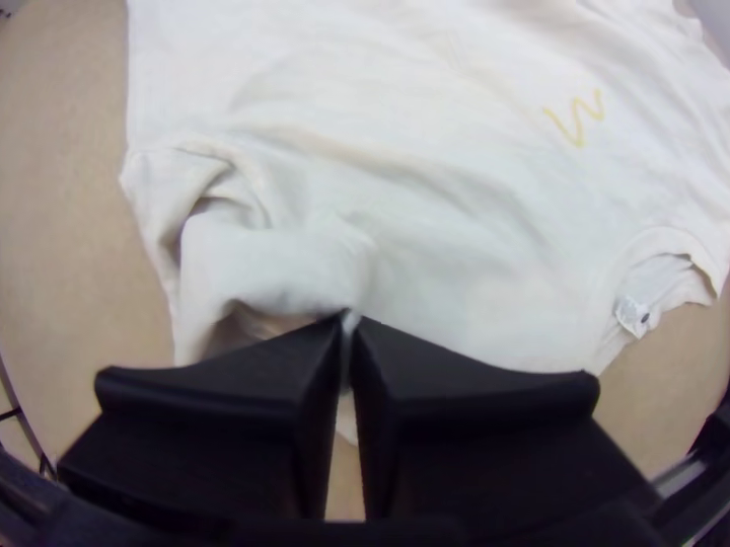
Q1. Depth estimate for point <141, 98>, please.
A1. 15.1 cm

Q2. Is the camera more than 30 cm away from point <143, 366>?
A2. no

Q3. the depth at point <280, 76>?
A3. 15.3 cm

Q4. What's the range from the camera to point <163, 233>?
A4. 14.1 cm

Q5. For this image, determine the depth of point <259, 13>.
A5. 15.3 cm

